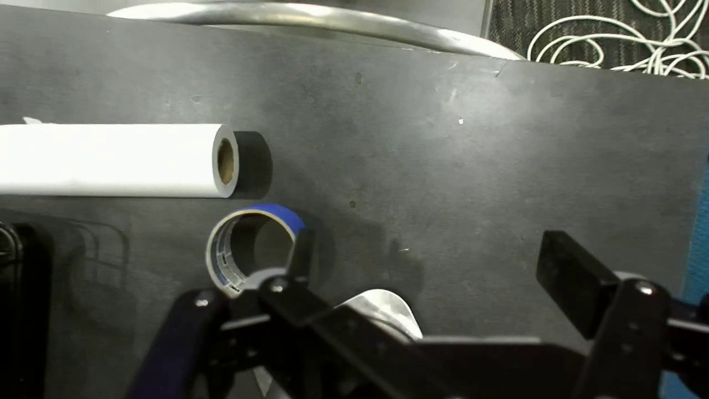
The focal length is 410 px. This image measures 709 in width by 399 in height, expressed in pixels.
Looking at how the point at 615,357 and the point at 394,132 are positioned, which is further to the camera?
the point at 394,132

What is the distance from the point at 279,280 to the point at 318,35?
41.8 centimetres

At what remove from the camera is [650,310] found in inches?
4.00

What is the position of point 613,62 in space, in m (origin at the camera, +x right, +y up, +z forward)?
(0.757, 0.406, 1.195)

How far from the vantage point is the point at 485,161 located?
373 mm

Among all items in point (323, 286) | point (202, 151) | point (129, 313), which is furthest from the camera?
point (129, 313)

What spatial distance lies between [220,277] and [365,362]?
1.085ft

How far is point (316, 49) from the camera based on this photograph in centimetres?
38.1

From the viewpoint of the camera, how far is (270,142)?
1.288ft

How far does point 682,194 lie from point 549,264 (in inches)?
11.89

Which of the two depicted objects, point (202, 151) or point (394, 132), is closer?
point (202, 151)

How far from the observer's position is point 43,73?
0.401m

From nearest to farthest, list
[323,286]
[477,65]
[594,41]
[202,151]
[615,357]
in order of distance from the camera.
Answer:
[615,357] < [202,151] < [477,65] < [323,286] < [594,41]

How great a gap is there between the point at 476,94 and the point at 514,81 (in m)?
0.035

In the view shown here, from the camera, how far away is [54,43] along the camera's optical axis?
1.305ft

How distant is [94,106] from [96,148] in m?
0.086

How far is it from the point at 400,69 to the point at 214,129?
0.175 m

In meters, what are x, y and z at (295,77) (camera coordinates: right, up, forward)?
(-0.057, 0.116, 0.385)

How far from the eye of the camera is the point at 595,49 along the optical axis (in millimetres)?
1194

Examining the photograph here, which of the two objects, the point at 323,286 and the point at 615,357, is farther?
the point at 323,286

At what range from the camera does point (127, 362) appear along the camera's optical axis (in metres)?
0.428

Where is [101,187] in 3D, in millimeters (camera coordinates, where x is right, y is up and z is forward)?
(-216, 11, 346)

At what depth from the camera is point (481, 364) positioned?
8.7 cm
